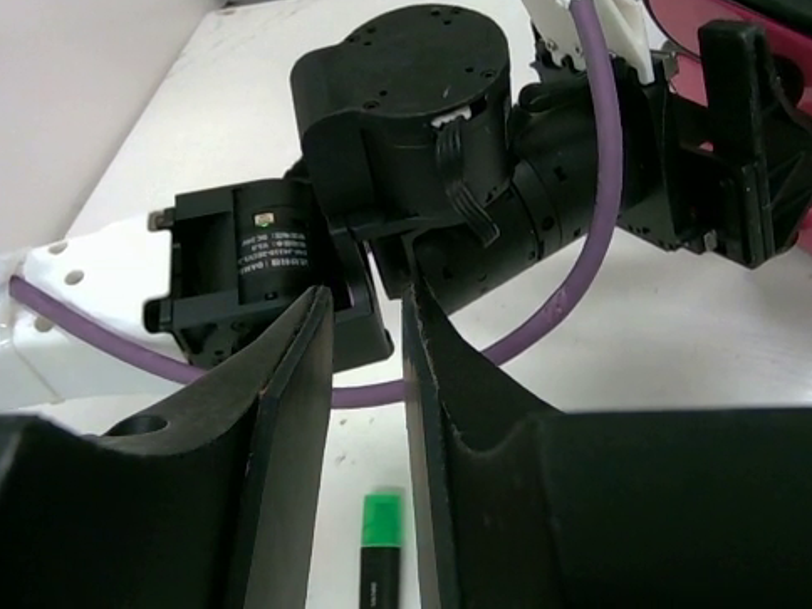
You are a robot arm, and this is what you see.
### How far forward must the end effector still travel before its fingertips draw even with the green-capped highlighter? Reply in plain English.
Projected onto the approach axis, the distance from the fingertips to the green-capped highlighter comes to 1.6 inches.

